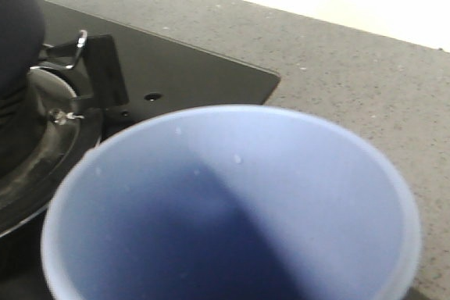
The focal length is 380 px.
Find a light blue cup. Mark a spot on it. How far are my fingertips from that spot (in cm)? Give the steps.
Where the fingertips would meet: pixel (236, 283), depth ≈ 11.7 cm
Light blue cup: pixel (225, 240), depth ≈ 13.5 cm
Ahead = object depth - fingertip depth = 13.5 - 11.7 = 1.8 cm
Right of the fingertips ≈ -0.4 cm
Down from the fingertips ≈ -1.0 cm
Straight-line distance = √(ahead² + right² + down²) = √(1.8² + (-0.4)² + (-1.0)²) = 2.1 cm
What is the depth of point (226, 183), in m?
0.12
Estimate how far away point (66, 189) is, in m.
0.09
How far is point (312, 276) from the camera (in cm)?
9.7
